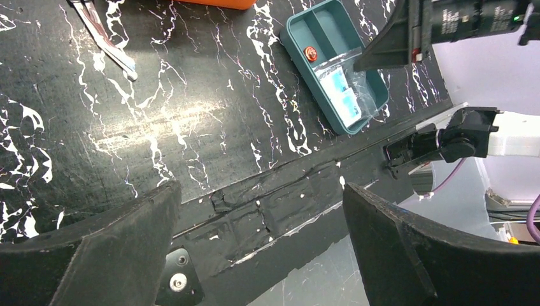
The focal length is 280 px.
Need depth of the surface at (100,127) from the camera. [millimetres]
299 millimetres.
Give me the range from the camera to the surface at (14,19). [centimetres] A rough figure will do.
28 centimetres.
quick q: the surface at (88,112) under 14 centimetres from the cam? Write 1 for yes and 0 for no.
0
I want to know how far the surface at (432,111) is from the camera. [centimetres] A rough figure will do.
66 centimetres.
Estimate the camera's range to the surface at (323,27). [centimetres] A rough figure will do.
50 centimetres.
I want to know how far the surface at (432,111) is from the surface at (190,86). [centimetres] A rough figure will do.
58 centimetres.
